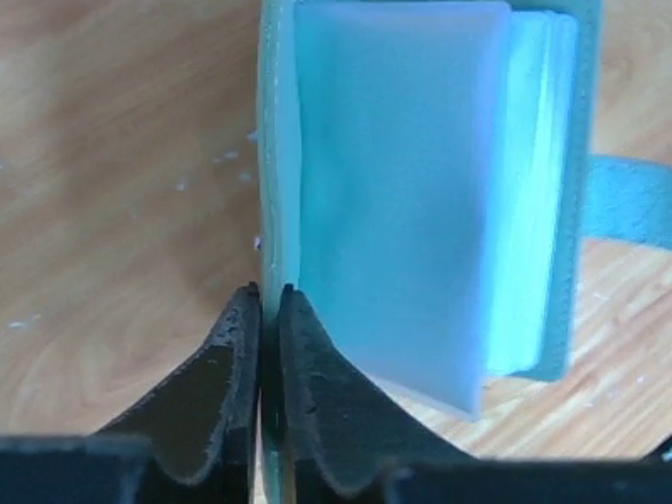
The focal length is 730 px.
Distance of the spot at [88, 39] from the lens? roughly 16.7 cm
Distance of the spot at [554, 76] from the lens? roughly 17.7 cm
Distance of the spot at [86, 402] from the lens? roughly 19.2 cm
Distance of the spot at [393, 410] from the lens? roughly 8.9 cm
